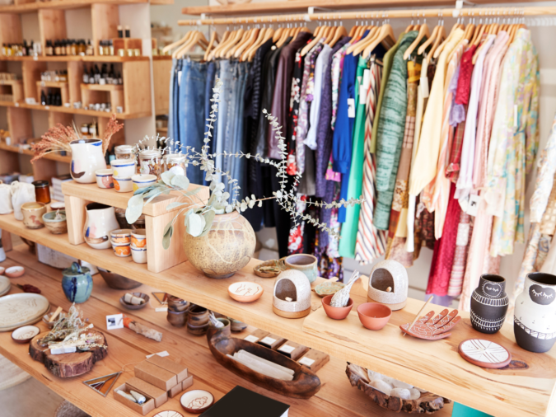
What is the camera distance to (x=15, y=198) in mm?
1942

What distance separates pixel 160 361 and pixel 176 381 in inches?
4.4

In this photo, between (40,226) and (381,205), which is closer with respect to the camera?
(40,226)

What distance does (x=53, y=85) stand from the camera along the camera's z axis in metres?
4.34

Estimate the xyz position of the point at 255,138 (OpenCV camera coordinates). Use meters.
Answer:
(-0.14, -0.44, 3.03)

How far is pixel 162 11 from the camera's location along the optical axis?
3806 millimetres

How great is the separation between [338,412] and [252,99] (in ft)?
6.72

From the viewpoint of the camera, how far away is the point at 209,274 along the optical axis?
1.42 metres

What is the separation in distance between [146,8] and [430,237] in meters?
2.78

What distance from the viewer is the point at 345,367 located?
167cm

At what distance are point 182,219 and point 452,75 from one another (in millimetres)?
1612

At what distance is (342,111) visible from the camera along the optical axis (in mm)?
2694

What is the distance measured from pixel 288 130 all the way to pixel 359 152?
0.45 meters

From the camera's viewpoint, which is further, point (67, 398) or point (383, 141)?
point (383, 141)

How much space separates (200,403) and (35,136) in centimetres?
490

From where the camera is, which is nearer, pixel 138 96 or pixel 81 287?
pixel 81 287

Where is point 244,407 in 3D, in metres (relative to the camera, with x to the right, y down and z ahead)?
(-0.09, 0.52, 1.25)

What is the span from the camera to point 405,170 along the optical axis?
2.65 metres

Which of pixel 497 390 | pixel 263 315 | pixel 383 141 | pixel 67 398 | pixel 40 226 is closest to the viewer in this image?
pixel 497 390

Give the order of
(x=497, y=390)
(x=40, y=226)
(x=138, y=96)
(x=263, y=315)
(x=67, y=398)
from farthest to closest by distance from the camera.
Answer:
(x=138, y=96)
(x=40, y=226)
(x=67, y=398)
(x=263, y=315)
(x=497, y=390)

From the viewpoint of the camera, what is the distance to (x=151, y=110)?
13.2ft

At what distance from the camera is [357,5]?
2.86 m

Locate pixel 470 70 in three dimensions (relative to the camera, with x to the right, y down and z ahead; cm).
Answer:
(93, -67, 238)
